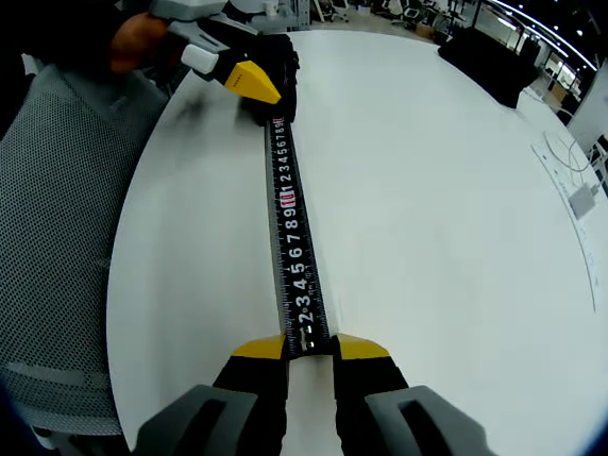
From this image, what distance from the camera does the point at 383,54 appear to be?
1.031 ft

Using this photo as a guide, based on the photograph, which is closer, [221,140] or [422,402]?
[422,402]

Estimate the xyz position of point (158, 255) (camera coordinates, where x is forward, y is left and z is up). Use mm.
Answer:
(151, 115, -22)

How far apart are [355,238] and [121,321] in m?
0.20

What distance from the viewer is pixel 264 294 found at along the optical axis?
137 millimetres

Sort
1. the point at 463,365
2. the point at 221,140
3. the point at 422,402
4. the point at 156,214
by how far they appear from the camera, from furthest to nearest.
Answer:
the point at 221,140
the point at 156,214
the point at 463,365
the point at 422,402

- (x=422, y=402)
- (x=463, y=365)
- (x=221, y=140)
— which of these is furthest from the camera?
(x=221, y=140)

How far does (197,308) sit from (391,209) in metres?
0.16

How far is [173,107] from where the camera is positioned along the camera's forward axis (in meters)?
0.25

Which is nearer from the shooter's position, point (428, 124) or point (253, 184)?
point (253, 184)

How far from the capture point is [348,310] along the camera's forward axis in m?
0.13

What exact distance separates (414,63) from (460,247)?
1.225 ft

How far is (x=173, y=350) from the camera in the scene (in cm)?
11.9

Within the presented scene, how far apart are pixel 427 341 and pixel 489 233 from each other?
0.365 feet

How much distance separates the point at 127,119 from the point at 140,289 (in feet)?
0.76

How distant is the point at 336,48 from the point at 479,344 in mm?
478

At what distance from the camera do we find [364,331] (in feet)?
0.41

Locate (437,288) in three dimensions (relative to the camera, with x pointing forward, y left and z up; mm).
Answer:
(132, -92, -41)

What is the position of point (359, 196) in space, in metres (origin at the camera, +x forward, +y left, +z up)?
(0.167, -0.042, 0.024)

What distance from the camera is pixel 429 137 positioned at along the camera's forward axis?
19.9 centimetres

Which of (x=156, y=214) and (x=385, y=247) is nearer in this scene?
(x=385, y=247)

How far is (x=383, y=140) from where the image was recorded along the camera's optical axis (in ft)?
0.64

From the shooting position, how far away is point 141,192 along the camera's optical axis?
182 millimetres
